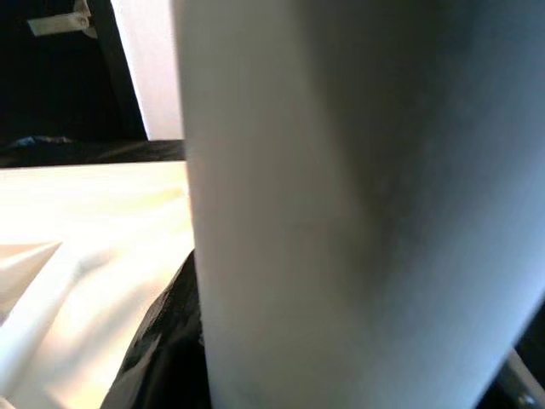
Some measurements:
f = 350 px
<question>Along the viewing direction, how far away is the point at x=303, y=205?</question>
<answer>0.043 meters.</answer>
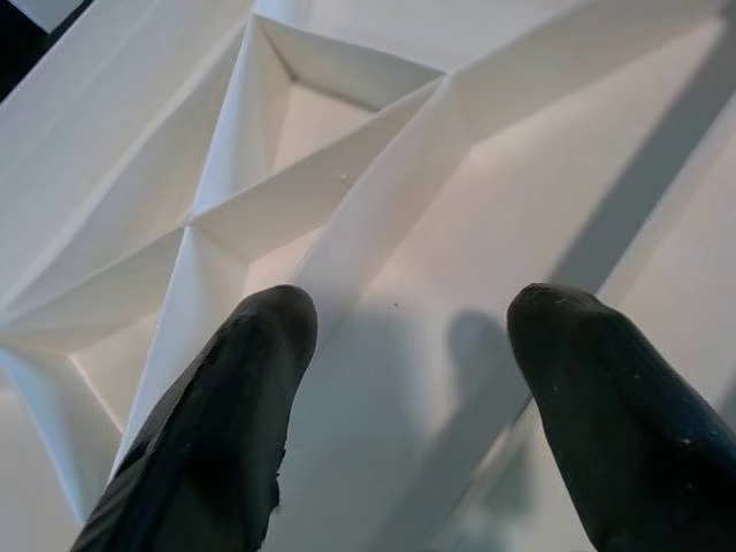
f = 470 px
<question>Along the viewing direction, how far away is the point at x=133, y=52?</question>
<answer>0.181 meters.</answer>
